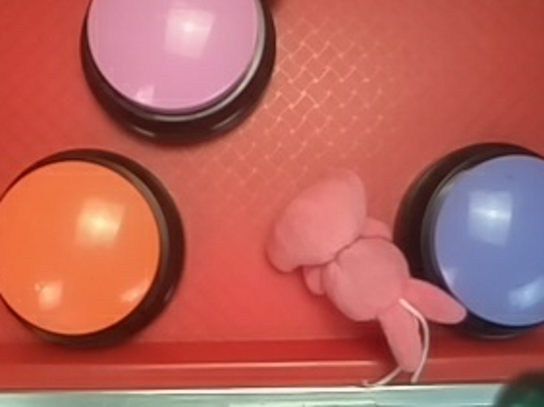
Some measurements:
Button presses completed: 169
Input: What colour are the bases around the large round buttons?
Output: Black.
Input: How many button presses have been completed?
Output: 169 button presses have been completed.
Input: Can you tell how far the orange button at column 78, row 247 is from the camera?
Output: Somewhere near 0.250 meters.
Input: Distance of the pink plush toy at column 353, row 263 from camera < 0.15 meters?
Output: No.
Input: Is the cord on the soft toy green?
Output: No, the cord is white.
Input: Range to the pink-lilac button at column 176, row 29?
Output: 0.266 meters from the camera.
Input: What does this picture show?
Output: A pink plush toy with a white cord lies on a red surface among orange, purple and blue round buttons.
